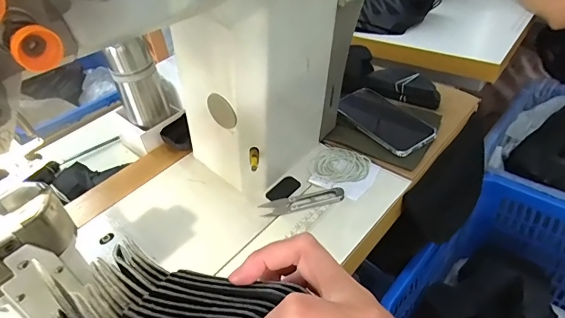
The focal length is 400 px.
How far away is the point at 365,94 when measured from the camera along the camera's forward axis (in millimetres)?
691

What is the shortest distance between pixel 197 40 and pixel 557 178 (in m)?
0.757

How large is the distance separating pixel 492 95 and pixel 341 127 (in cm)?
86.7

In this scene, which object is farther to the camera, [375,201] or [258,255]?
[375,201]

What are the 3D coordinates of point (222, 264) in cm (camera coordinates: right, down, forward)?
(-7.5, 13.2, 49.7)

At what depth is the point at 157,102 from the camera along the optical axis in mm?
626

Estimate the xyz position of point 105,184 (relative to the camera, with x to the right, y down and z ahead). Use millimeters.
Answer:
(-256, 38, 576)

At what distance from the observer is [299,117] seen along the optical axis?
568mm

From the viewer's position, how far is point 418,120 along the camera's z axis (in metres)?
0.618

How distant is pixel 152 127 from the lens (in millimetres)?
636

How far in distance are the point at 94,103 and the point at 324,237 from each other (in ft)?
3.265

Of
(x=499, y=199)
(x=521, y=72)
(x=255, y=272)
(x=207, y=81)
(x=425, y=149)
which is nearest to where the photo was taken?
(x=255, y=272)

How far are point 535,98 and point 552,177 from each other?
31.8 centimetres

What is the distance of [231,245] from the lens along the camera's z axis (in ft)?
1.676

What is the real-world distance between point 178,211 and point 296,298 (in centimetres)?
36.7

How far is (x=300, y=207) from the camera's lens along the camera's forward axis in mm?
542

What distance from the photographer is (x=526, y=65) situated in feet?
3.750

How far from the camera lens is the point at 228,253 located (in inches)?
19.88

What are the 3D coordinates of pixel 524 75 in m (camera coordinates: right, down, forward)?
(0.703, -0.242, 1.156)

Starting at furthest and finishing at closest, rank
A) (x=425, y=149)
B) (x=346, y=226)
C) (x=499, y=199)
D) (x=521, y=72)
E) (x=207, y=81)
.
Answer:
(x=521, y=72)
(x=499, y=199)
(x=425, y=149)
(x=346, y=226)
(x=207, y=81)

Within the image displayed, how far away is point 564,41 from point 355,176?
0.894 meters

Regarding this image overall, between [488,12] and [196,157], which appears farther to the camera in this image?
[488,12]

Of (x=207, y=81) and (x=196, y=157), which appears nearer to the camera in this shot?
(x=207, y=81)
